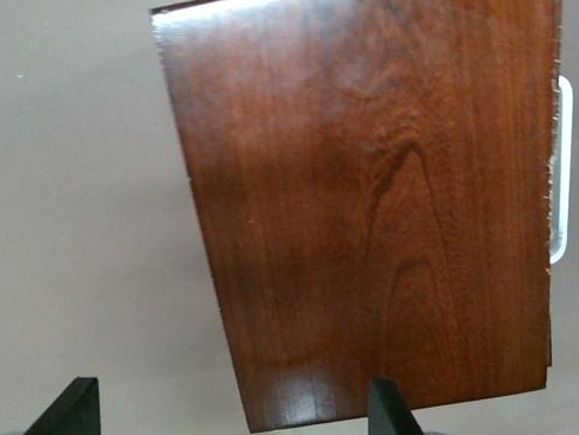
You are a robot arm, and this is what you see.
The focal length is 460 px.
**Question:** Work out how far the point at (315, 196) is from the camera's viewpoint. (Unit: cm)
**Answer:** 33.0

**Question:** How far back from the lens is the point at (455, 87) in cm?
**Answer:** 31.2

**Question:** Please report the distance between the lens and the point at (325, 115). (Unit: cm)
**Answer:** 31.2

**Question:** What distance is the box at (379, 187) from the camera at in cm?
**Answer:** 33.1

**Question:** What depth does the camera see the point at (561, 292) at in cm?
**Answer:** 61.1

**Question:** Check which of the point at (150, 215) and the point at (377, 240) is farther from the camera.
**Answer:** point at (150, 215)

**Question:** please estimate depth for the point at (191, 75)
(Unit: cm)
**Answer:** 29.8

